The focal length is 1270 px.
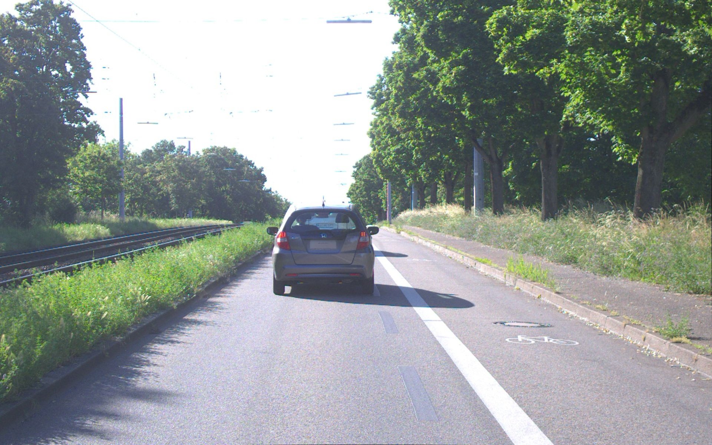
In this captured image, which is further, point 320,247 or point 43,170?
point 43,170

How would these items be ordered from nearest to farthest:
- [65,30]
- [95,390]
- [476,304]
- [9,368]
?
[9,368]
[95,390]
[476,304]
[65,30]

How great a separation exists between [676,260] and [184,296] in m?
7.73

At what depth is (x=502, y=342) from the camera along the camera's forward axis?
1376 centimetres

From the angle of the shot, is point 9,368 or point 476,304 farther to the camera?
point 476,304

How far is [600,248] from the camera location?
26.5m

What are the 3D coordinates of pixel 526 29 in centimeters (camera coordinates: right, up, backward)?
(360, 392, -2658)

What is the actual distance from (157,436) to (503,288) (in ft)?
49.9

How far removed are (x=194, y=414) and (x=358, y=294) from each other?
1190 centimetres

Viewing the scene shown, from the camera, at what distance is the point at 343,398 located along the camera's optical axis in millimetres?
9815

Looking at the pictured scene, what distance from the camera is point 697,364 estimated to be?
12.2 metres

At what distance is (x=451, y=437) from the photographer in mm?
8215

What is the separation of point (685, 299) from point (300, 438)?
1071cm

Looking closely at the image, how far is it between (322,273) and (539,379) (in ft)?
29.5

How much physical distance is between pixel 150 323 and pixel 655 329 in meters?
5.70

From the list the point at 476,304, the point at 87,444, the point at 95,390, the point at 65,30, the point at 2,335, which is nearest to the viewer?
the point at 87,444

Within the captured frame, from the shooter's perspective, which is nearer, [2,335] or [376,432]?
[376,432]

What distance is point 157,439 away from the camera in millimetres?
8073

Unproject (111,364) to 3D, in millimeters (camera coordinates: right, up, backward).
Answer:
(-2213, -1329, -11609)

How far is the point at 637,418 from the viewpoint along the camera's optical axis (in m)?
8.99

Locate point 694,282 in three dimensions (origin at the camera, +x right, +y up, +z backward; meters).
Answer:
(5.02, -0.95, -18.67)

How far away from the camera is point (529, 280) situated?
77.7 ft

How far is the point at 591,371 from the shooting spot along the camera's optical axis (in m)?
11.6
